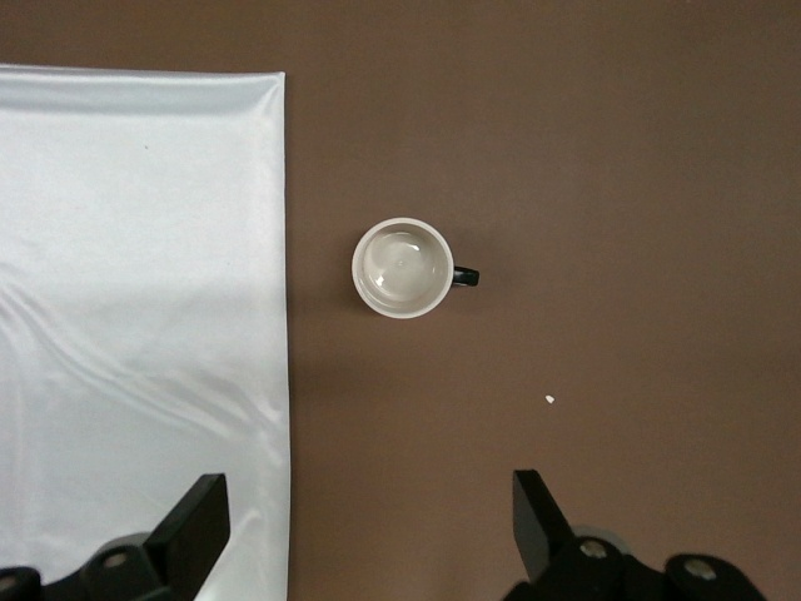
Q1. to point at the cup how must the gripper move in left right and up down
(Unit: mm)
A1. Right by 16mm, then up by 49mm

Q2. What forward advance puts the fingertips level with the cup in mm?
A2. 385mm

